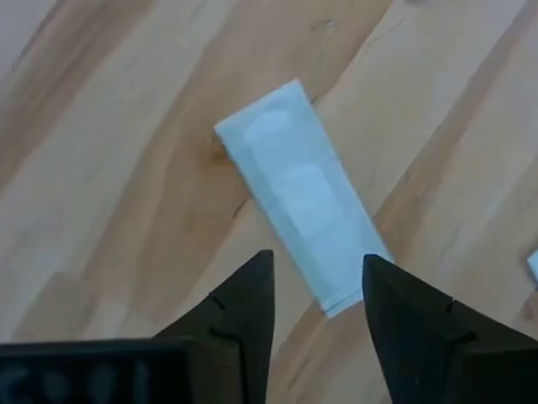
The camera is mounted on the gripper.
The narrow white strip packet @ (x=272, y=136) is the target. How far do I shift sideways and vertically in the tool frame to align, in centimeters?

Left: 1.6 centimeters, then up: 3.4 centimeters

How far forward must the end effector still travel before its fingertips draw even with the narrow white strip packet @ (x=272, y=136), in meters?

0.035 meters

